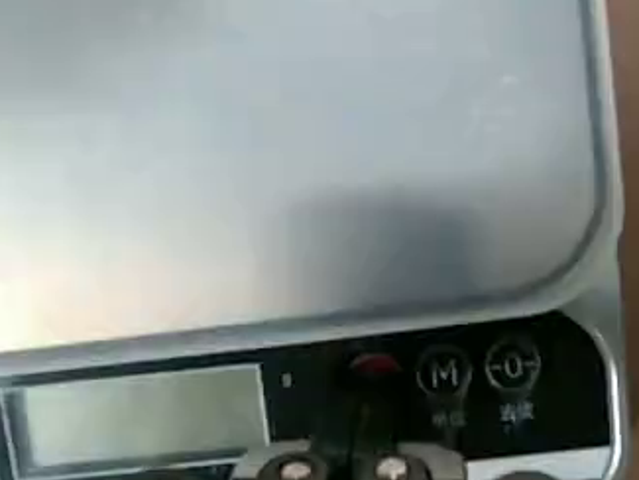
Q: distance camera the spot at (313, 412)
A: 6.6 inches
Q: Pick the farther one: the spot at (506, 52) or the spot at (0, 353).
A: The spot at (0, 353)
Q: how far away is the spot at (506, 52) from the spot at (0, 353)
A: 4.3 inches
